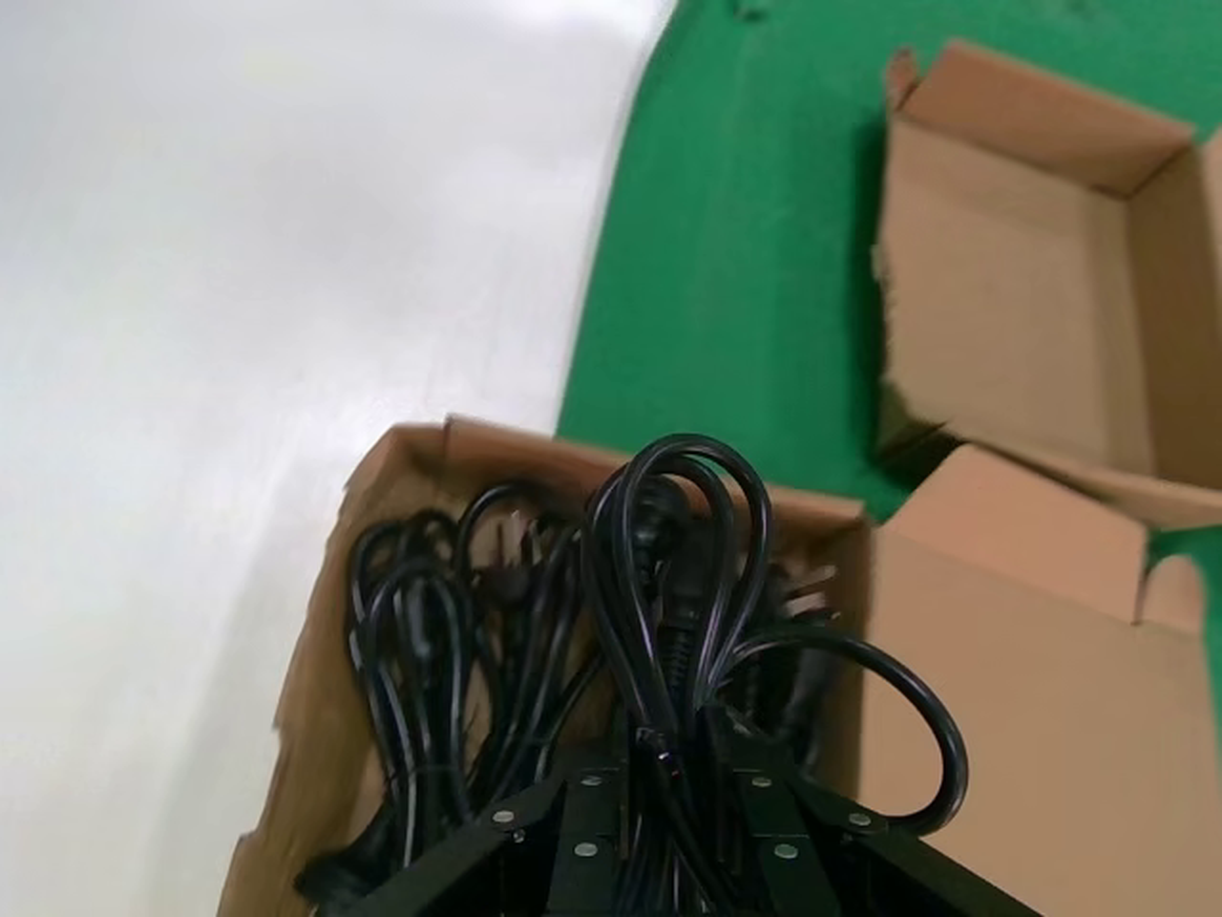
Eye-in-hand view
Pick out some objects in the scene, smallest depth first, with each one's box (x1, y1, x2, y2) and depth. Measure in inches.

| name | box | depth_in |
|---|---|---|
| brown cardboard box | [220, 420, 871, 917] | 10.8 |
| brown cardboard box | [859, 445, 1222, 917] | 13.5 |
| brown cardboard box | [876, 42, 1222, 527] | 18.3 |

